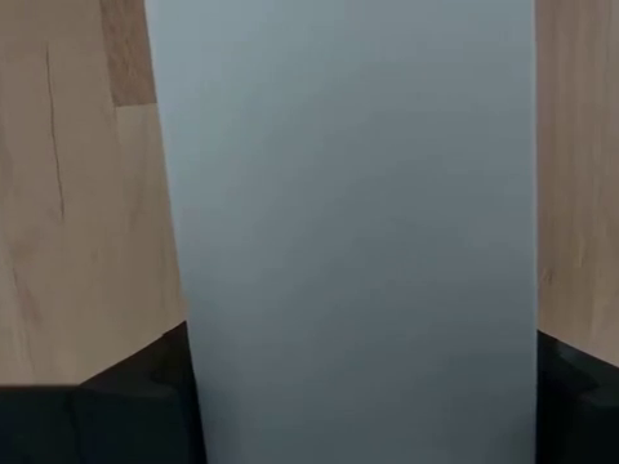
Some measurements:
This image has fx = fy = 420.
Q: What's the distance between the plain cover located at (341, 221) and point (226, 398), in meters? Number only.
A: 0.035
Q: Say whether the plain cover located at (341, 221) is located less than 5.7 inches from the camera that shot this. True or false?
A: True
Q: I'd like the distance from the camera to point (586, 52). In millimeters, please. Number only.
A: 116
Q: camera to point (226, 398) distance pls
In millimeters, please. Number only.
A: 68
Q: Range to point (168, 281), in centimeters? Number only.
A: 12.9
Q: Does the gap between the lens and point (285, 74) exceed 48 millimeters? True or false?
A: True
